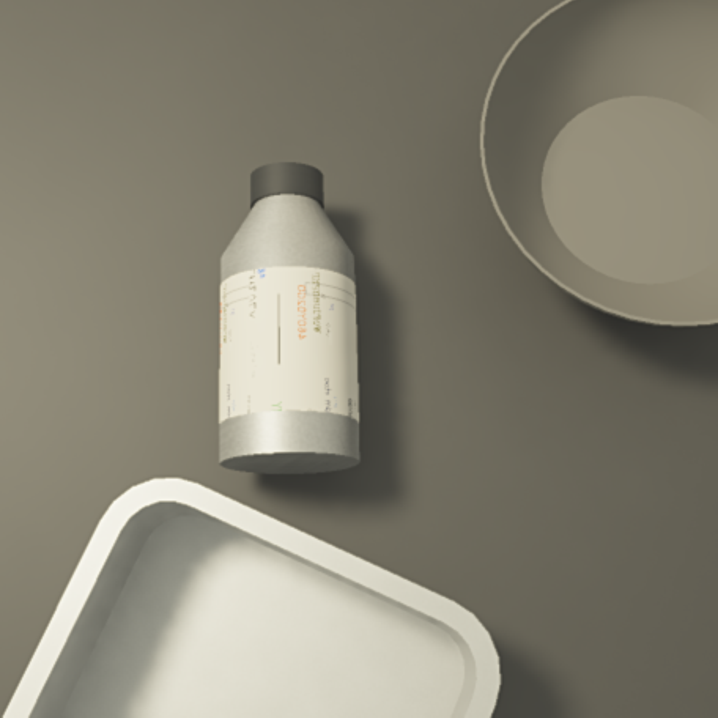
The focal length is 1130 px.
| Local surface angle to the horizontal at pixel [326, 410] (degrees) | 35 |
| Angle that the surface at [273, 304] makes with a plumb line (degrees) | 81 |
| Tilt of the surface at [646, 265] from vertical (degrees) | 90 |
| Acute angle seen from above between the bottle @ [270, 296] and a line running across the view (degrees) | 89 |
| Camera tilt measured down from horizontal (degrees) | 76 |
